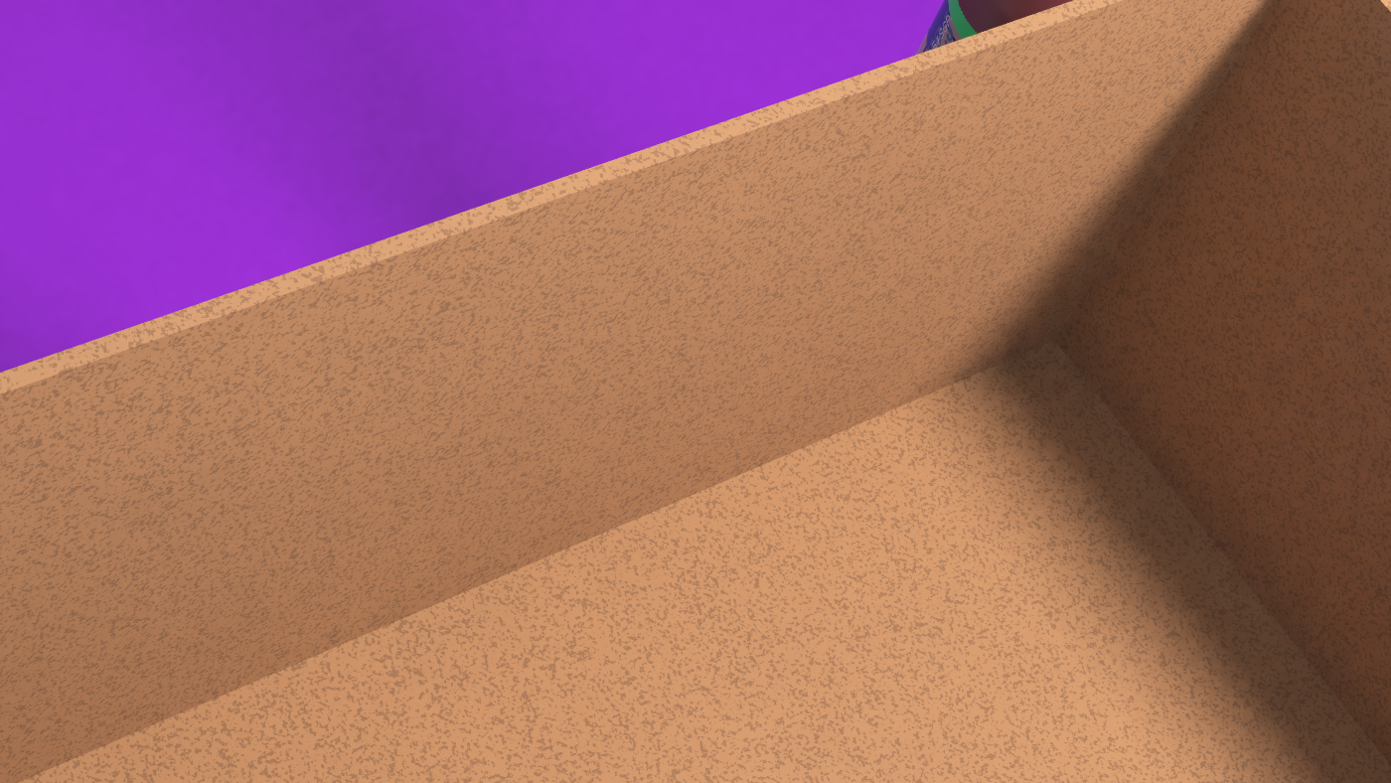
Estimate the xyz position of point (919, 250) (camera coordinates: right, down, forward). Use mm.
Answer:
(71, -45, 1000)

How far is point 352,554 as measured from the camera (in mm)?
930

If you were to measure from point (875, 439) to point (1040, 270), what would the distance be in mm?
82

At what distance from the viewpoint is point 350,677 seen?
3.199ft

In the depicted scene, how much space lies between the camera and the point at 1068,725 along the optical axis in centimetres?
104.7

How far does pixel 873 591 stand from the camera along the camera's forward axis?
1.05m

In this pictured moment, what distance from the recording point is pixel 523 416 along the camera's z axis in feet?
3.03

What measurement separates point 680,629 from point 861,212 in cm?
16.1

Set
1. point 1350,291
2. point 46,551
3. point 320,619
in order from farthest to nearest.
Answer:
point 1350,291
point 320,619
point 46,551

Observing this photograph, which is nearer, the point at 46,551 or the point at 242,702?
the point at 46,551

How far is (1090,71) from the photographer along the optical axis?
3.164 feet

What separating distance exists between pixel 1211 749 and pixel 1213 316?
0.483 feet

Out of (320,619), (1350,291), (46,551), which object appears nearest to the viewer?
(46,551)

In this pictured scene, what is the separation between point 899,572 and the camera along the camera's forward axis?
1.06 meters

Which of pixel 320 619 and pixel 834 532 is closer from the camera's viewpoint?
pixel 320 619

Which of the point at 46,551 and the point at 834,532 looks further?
the point at 834,532

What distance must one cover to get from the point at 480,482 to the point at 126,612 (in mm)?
122

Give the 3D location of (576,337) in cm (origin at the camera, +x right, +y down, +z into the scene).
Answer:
(-3.4, -1.5, 90.0)

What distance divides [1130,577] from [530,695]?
0.23 metres

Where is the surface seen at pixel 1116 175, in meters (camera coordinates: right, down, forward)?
(0.140, -0.072, 1.049)

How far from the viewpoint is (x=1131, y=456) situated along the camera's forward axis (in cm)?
112.6

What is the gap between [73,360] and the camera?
0.75 m

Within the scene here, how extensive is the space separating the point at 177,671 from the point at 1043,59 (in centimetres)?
31.3
